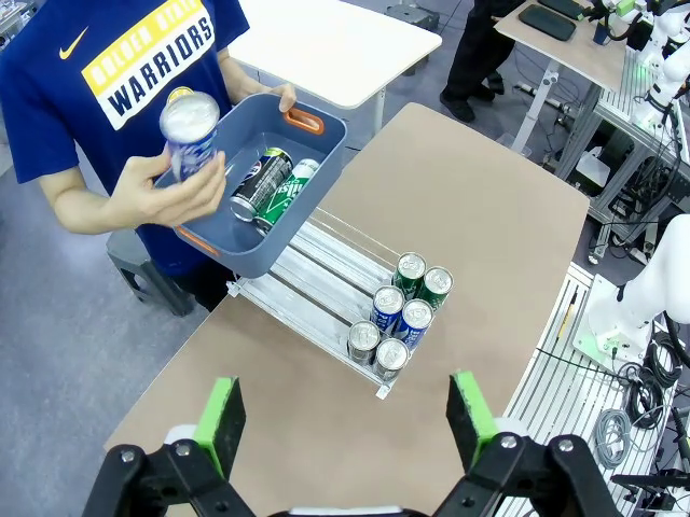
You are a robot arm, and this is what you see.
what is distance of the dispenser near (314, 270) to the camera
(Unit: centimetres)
80.5 cm or so.
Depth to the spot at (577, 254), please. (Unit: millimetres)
It's about 1868 mm away.
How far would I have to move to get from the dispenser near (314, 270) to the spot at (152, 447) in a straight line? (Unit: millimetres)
I'd say 494 mm.
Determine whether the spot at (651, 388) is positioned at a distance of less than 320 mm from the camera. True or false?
false
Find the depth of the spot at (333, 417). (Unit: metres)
Approximately 0.674 m.
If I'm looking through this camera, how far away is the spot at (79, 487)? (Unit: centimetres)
Somewhere near 124.1 cm.
